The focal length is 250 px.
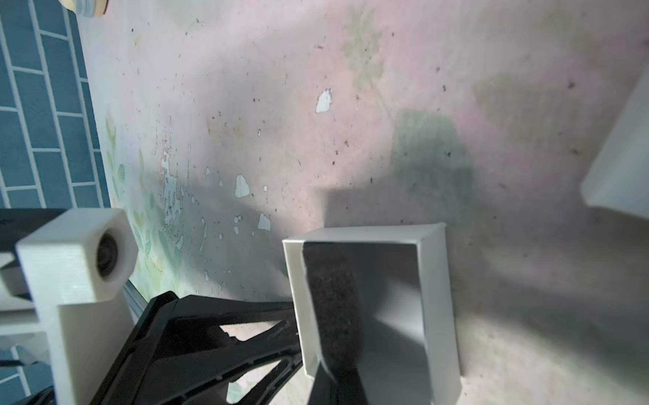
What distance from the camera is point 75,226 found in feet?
0.346

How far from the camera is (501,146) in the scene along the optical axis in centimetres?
9.0

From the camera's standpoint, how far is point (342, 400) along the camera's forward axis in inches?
2.62

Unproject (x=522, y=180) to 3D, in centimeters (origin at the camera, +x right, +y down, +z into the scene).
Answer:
(7.1, -0.7, 8.7)

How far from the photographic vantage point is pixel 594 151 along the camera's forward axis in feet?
0.247

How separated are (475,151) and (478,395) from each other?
9.9 cm

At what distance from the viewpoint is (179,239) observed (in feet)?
1.014

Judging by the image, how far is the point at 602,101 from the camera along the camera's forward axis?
0.241 ft

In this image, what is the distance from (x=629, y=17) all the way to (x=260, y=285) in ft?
0.736

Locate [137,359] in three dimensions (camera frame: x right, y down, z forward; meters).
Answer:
(-0.096, 0.076, 0.129)

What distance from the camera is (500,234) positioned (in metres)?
0.093

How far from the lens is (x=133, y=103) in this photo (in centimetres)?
33.6

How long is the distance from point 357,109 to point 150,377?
0.157 m

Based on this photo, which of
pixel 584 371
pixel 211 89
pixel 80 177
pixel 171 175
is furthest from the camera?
pixel 80 177

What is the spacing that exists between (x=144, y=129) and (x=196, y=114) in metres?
0.145

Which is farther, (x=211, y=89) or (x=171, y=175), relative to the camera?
(x=171, y=175)

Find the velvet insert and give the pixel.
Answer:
(331, 292)

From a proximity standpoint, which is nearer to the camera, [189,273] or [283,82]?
[283,82]
